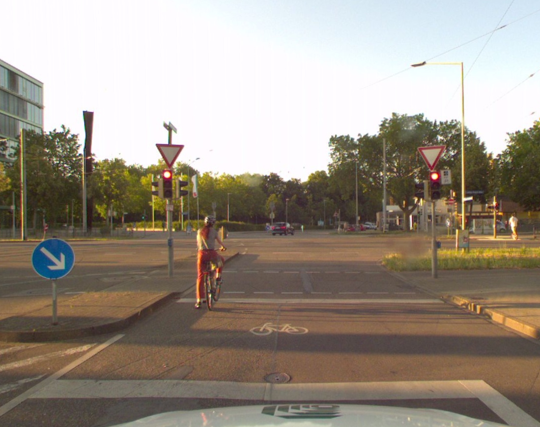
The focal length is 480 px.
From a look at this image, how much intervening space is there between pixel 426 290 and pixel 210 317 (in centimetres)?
595

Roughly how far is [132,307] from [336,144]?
61.2 meters

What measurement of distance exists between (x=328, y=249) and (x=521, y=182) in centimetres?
4344

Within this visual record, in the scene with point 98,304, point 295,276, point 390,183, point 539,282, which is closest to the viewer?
point 98,304

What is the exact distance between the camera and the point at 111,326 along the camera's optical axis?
723 centimetres

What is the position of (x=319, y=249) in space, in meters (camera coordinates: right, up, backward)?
(2.90, -2.04, -26.93)

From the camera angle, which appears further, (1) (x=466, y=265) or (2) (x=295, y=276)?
(1) (x=466, y=265)

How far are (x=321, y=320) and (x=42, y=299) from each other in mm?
6465

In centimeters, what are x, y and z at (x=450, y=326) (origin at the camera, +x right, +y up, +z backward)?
(282, -174, -722)

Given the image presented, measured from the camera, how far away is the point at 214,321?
783 centimetres

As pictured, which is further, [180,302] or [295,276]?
[295,276]

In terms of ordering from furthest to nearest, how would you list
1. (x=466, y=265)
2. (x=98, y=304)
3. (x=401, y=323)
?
(x=466, y=265), (x=98, y=304), (x=401, y=323)

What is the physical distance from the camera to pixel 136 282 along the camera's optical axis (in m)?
13.6

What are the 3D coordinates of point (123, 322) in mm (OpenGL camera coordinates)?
(-2229, -1649, -7410)

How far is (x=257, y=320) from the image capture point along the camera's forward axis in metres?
7.84

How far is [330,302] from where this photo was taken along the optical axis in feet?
31.6

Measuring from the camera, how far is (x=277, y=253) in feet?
80.7

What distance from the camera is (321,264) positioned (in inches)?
718

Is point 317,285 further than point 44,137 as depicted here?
No

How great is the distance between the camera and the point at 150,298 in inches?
377

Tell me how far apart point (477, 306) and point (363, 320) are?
242cm

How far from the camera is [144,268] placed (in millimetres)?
17789

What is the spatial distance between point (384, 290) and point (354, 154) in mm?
63595
